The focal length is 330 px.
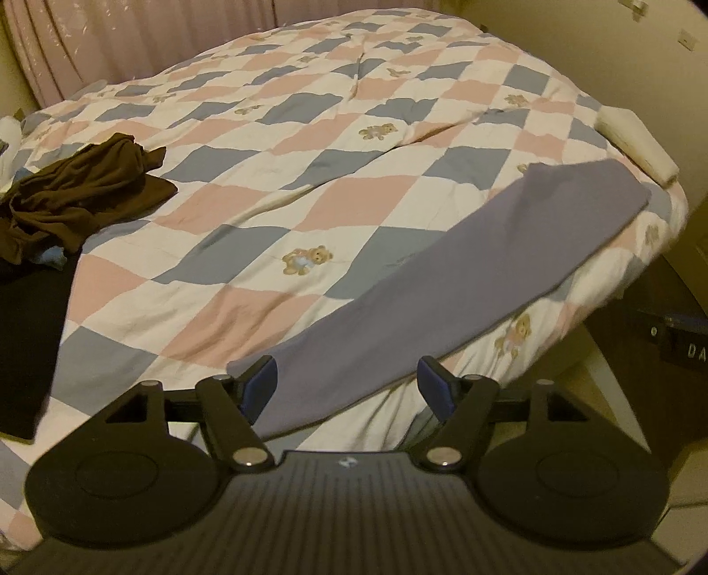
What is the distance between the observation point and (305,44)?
0.938 metres

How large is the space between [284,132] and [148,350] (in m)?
0.524

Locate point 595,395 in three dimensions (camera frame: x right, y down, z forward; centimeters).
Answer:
(83.3, 37.6, 83.6)

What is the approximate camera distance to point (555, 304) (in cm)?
41.0

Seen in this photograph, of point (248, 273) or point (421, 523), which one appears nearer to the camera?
point (421, 523)

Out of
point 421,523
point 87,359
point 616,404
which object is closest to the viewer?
point 421,523

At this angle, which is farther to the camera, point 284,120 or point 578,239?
point 284,120

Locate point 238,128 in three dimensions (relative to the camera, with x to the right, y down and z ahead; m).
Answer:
(-0.253, -0.356, 0.672)

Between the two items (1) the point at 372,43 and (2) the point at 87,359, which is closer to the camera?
(2) the point at 87,359

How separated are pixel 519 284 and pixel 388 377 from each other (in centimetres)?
22.2

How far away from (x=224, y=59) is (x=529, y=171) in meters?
1.058

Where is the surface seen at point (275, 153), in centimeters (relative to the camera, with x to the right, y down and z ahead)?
(-15.0, -26.5, 62.5)

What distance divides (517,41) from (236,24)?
5.891 feet

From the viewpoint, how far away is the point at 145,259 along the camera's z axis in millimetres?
459

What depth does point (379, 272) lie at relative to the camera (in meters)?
0.453

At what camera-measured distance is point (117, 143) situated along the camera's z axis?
45.3 centimetres

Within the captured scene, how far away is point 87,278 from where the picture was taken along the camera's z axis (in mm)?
402

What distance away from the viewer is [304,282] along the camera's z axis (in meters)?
0.449

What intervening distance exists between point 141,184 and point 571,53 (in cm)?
222.8

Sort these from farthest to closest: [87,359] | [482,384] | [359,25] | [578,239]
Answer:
[359,25]
[578,239]
[87,359]
[482,384]

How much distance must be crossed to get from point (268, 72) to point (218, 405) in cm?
103.5

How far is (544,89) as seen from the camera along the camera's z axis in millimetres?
754

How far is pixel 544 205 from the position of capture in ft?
1.604
